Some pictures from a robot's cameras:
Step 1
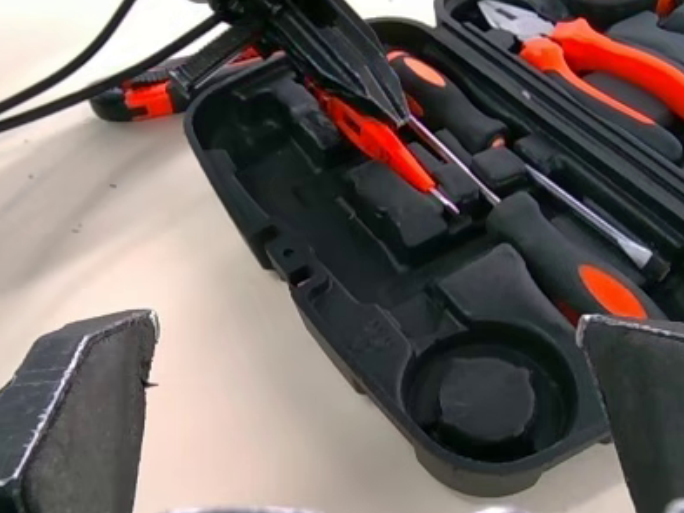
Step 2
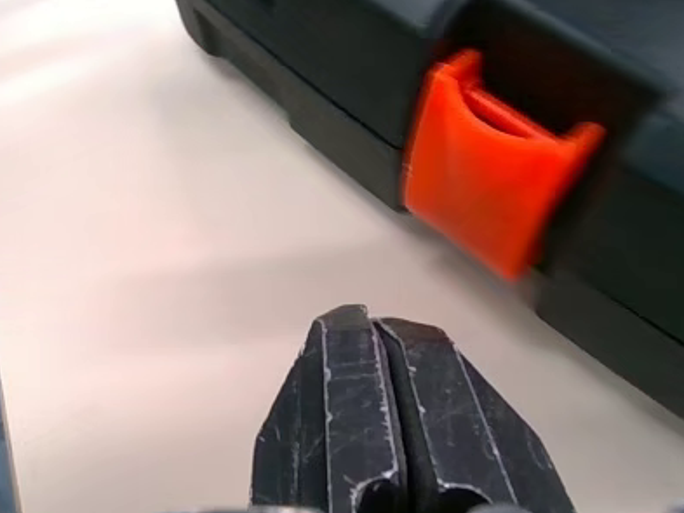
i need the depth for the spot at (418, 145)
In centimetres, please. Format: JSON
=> {"estimate_cm": 13.0}
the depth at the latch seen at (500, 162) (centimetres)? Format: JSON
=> {"estimate_cm": 11.7}
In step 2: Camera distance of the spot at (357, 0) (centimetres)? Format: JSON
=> {"estimate_cm": 12.6}
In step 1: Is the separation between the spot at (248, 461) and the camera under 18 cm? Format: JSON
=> {"estimate": false}
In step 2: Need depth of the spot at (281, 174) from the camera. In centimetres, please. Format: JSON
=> {"estimate_cm": 17.7}
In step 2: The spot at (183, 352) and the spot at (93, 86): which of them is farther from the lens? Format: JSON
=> {"estimate": "spot at (93, 86)"}
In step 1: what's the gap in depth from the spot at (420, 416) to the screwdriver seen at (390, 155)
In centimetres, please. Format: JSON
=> {"estimate_cm": 7.5}
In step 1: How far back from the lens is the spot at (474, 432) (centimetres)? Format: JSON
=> {"estimate_cm": 22.3}
